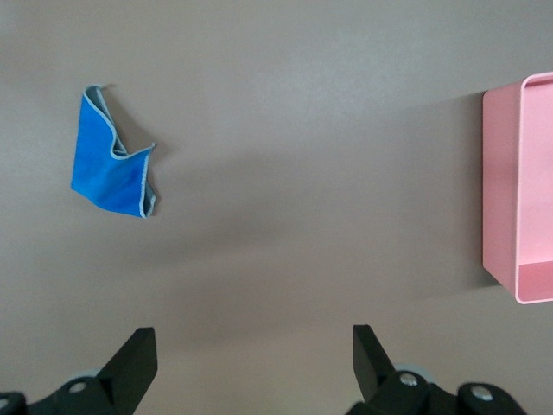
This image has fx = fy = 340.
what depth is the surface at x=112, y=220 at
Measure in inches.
22.9 in.
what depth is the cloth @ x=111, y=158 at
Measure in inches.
20.2 in.
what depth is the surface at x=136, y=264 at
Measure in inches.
23.6 in.
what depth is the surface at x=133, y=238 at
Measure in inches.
23.2 in.
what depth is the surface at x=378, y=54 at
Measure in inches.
19.9 in.
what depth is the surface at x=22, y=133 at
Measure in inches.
21.6 in.
